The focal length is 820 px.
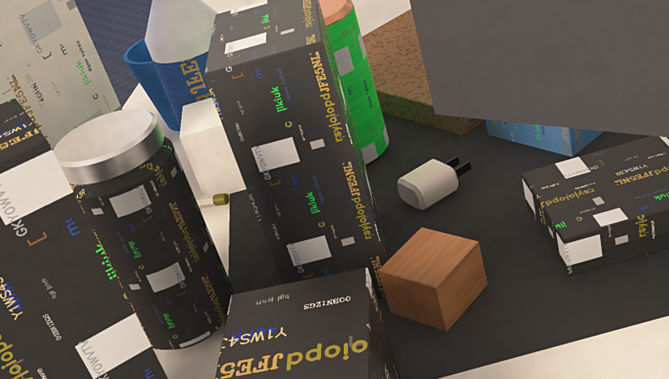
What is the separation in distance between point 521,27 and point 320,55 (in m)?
0.114

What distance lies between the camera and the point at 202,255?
18.93 inches

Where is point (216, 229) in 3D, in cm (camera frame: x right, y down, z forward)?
(-8.8, 2.9, 61.0)

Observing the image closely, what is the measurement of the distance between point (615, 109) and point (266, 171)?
0.189m

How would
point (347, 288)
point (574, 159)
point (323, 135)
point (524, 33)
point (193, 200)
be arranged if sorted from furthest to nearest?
point (574, 159) > point (193, 200) > point (323, 135) > point (347, 288) > point (524, 33)

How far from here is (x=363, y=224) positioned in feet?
1.518

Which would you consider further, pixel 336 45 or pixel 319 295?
pixel 336 45

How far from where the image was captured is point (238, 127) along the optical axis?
42.7cm

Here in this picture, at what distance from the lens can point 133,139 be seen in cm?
43.7

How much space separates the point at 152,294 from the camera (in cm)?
47.1

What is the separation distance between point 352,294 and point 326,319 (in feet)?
0.061

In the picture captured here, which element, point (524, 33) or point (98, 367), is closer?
point (524, 33)

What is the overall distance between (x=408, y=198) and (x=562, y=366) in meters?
0.183

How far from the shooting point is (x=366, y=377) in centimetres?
33.3

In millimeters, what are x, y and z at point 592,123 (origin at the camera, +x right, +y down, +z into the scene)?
(105, -27, 336)

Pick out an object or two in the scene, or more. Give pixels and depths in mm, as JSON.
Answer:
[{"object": "box", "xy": [607, 204], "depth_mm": 464}, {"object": "block", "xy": [434, 277], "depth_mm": 442}, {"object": "jar", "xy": [148, 226], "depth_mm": 451}]

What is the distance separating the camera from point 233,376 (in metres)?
0.354

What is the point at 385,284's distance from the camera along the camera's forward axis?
0.464 m
